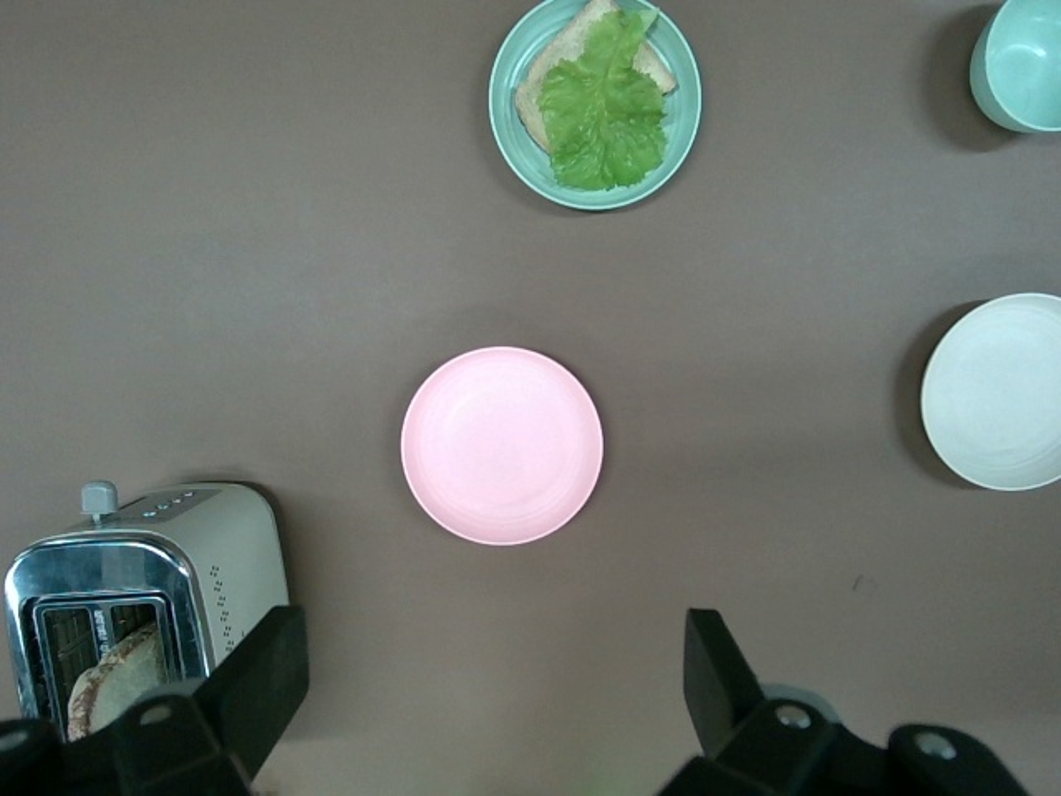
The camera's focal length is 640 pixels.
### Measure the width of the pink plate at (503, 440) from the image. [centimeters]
around 19.9 centimeters

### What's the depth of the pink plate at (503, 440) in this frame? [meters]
around 0.655 meters

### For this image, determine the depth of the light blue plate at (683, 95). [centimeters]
around 60.1 centimeters

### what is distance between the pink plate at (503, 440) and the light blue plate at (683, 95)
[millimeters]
around 374 millimeters

